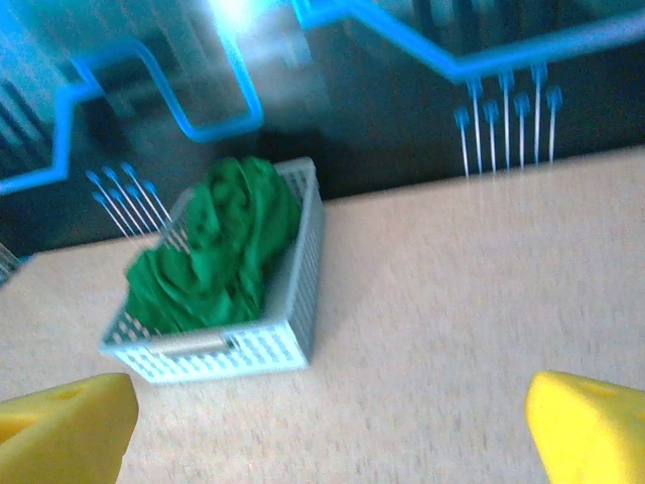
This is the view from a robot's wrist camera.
Work out how far pixel <500, 305> is from the camera's viewpoint. Report lengths in centimeters. No need to be exact. Return JSON. Answer: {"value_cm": 39}
How far does the camera sit from pixel <498, 253>, in centimeters? No need to be exact. Return JSON. Answer: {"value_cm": 44}
Which has the larger depth value, pixel <279, 454> or pixel <432, 260>? Return JSON. Answer: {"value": "pixel <432, 260>"}
Measured from the camera, is pixel <334, 57> farther than pixel <16, 335>? Return JSON. Answer: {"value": false}
What distance is pixel <119, 179> from the camera at, in centimeters? No need to be exact. Return JSON. Answer: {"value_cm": 66}
how far between pixel <432, 260> and pixel <498, 253>
Report lengths in centimeters. No need to be exact. Return JSON. Answer: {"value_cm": 7}
I need the actual distance from pixel <119, 179> to pixel <334, 57>, not the on-screen one. Report lengths in centimeters. No need to be exact. Return JSON. Answer: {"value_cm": 41}
